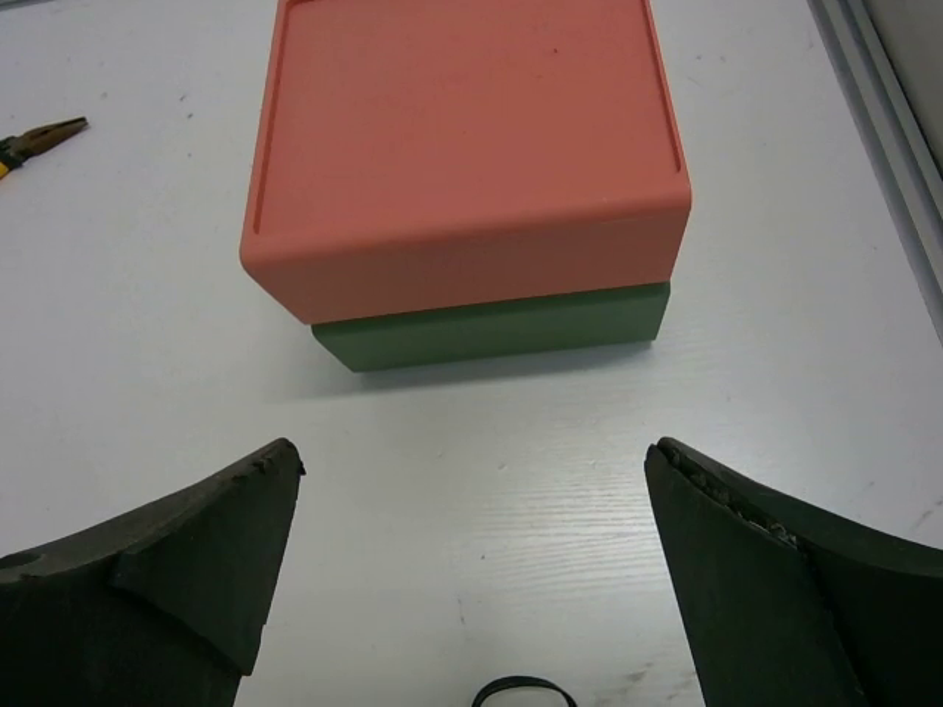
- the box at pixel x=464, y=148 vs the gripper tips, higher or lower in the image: higher
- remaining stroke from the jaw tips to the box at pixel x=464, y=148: 16.4 centimetres
